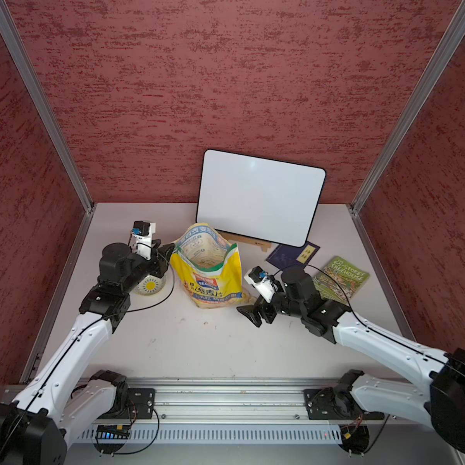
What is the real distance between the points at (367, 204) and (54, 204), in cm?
125.2
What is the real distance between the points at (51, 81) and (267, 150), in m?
0.75
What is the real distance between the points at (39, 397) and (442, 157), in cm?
111.3
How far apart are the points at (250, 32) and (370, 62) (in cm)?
37.2
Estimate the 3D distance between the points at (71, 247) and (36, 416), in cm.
82.8
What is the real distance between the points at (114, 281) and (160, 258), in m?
0.13
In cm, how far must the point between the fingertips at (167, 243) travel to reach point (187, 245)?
8.1
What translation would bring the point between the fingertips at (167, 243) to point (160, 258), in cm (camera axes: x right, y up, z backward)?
0.0, -3.1, 10.1
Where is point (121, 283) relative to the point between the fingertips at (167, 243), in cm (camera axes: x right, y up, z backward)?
-6.6, -7.5, 19.3
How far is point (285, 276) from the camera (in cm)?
66.3
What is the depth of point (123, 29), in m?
0.76
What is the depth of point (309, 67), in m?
0.83
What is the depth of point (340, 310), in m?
0.60
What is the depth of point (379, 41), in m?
0.79
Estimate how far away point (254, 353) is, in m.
0.85
